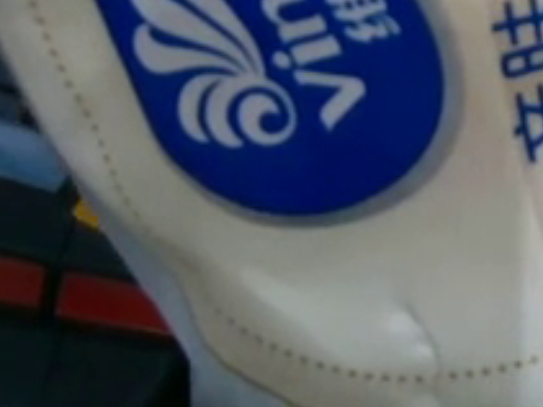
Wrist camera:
Taking depth into account, the spot at pixel (29,364) and the spot at pixel (34,297) are 33.1 centimetres apart.
Between the spot at pixel (29,364) and the spot at pixel (124,300), the one closer to the camera is the spot at pixel (124,300).
The spot at pixel (63,292) sits 72.3 centimetres from the camera.
